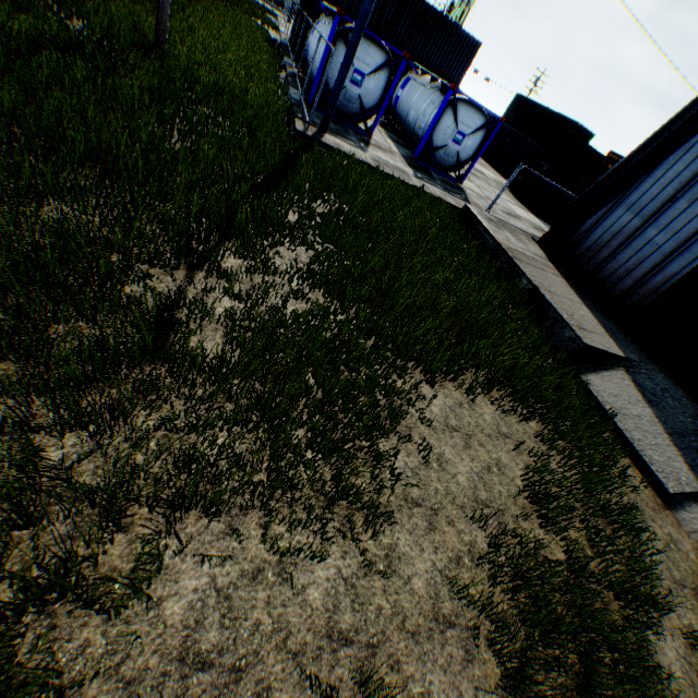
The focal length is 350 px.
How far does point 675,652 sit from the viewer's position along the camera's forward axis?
386 cm

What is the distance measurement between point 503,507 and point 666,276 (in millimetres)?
9231

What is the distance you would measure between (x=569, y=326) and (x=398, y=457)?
6.13m

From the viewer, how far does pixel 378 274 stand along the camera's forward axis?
6.59m

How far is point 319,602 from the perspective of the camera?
268cm

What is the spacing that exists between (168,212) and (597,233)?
12439mm

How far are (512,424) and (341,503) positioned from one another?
3.38 m

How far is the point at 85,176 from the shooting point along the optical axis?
15.7ft

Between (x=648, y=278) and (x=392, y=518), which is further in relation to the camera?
(x=648, y=278)

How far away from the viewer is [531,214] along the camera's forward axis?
21.1 m

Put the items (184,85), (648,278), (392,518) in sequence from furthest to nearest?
(648,278), (184,85), (392,518)

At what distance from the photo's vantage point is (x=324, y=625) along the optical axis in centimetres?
260

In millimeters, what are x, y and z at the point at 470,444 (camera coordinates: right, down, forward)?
(1637, 1285, 4699)

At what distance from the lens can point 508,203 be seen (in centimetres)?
1998

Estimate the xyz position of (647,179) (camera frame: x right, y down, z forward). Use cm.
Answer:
(873, -497, 1022)

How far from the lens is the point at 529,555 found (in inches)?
144

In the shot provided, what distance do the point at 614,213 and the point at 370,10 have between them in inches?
370

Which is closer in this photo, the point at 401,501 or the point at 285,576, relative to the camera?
the point at 285,576

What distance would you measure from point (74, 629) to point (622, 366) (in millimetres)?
10040

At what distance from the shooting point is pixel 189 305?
155 inches

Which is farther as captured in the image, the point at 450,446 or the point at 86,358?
the point at 450,446

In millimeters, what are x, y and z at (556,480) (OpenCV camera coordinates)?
(2851, 1803, 4789)

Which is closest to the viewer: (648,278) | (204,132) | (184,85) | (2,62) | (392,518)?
(392,518)
